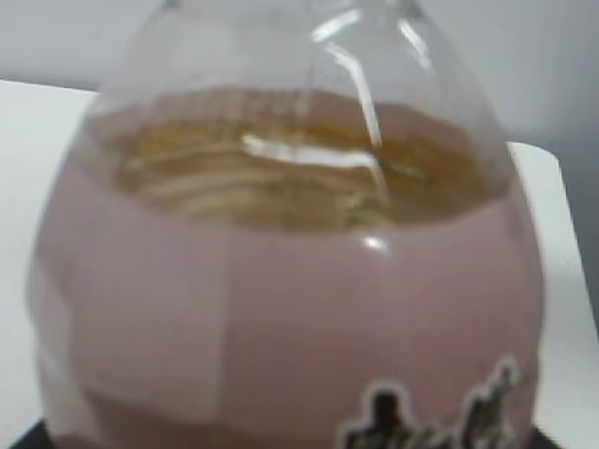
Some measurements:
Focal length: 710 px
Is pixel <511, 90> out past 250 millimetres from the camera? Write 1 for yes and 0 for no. 1
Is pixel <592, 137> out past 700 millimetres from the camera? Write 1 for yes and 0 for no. 0
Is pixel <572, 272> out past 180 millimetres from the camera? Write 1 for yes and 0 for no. 1
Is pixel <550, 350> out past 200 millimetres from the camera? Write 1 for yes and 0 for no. 1
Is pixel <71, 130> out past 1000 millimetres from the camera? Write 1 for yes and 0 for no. 0
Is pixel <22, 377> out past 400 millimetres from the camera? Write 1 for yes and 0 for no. 0
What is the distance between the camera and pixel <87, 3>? 597 millimetres
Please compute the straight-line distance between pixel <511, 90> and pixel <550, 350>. 263 millimetres
